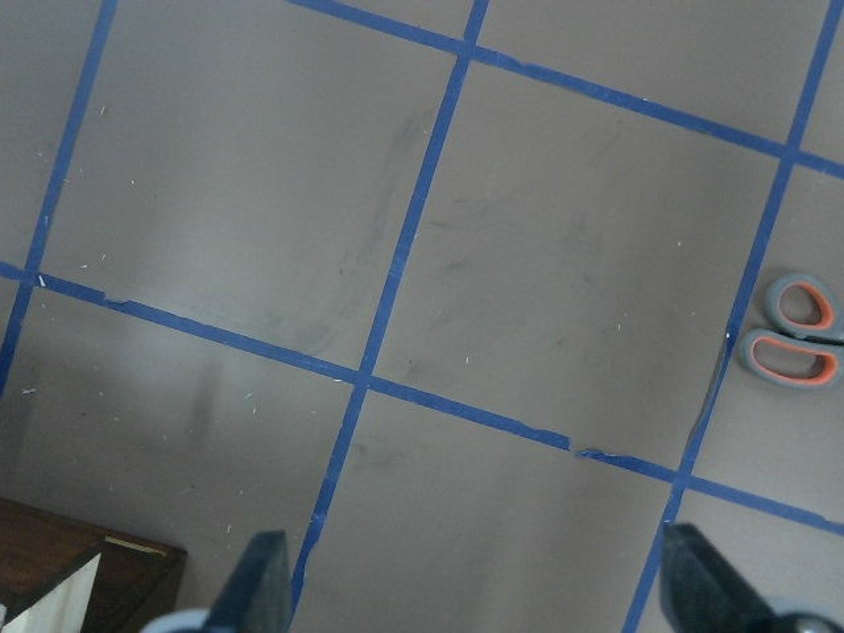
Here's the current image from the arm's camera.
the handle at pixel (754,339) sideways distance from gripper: Right by 21 cm
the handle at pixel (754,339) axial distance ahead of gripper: 26 cm
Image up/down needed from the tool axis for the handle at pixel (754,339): Up
